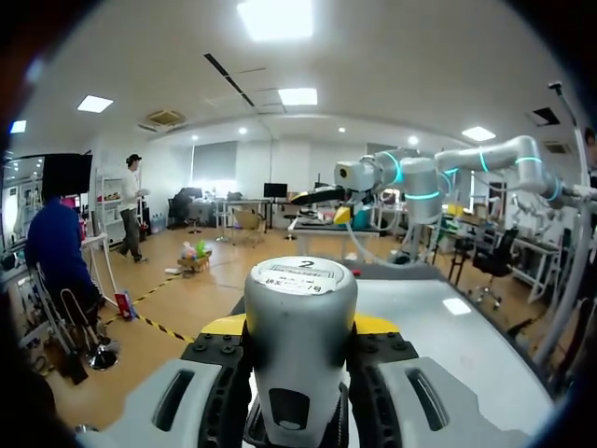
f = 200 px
Prompt: From the camera's point of view, which is nearer: the probe at (300, 309) or the surface at (397, 273)? Return JSON.
Response: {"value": "probe at (300, 309)"}

Prompt: How far would I have to move to get from the surface at (339, 104) to the probe at (300, 309) in a straight line? (Unit: mm) Return JSON.
Response: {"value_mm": 3710}

Prompt: Tell me which of the surface at (368, 192) and the surface at (331, 280) is more distant from the lens. Return JSON.
Response: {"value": "surface at (368, 192)"}

Prompt: What's the straight distance from the surface at (312, 315) over to the surface at (425, 182)? (Unit: mm) Return JSON.
Response: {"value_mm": 496}

Prompt: I'm trying to figure out if the surface at (425, 182) or the surface at (339, 104) is closer to the camera. Which? Return JSON.
Response: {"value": "surface at (425, 182)"}

Prompt: Please report the distance between the lens and the surface at (286, 353). (Unit: mm) Return JSON.
Response: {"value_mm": 68}

Prompt: Find the distance between the surface at (312, 315) and the camera. (Unit: mm) Return JSON.
Response: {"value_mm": 65}

